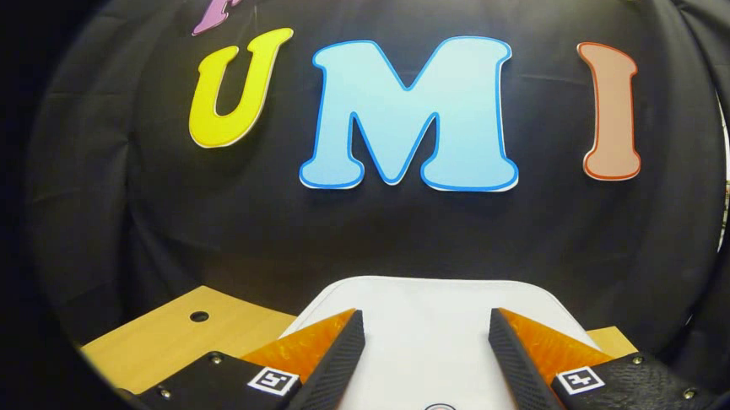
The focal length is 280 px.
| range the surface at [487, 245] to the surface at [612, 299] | 37cm. |
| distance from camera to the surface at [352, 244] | 47cm. |
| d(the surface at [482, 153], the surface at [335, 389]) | 37cm. |
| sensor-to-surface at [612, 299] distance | 36cm. |
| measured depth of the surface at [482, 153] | 36cm. |
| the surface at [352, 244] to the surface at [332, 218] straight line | 6cm. |
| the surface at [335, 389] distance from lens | 9cm. |
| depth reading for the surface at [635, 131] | 28cm. |
